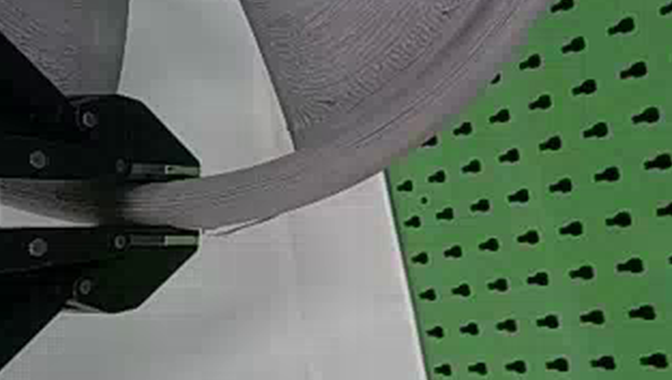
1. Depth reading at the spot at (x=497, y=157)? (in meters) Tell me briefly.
0.550 metres or so.
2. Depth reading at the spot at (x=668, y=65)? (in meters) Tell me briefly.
0.435 metres or so.
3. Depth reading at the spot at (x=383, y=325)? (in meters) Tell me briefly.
0.560 metres or so.
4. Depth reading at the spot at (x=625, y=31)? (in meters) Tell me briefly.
0.467 metres or so.
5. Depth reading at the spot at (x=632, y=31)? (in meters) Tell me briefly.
0.459 metres or so.
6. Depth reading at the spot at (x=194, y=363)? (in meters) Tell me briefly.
0.369 metres or so.
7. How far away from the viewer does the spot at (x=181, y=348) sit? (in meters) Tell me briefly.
It's about 0.365 metres away.
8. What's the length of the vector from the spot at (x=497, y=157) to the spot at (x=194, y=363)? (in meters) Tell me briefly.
~0.396 metres
